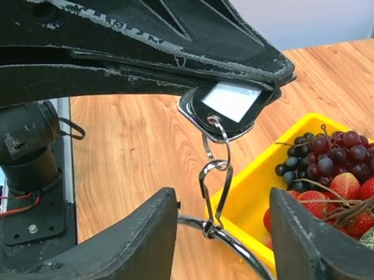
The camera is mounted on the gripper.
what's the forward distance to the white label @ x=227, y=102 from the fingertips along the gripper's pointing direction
Approximately 1.5 centimetres
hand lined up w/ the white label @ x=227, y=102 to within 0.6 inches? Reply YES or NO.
NO
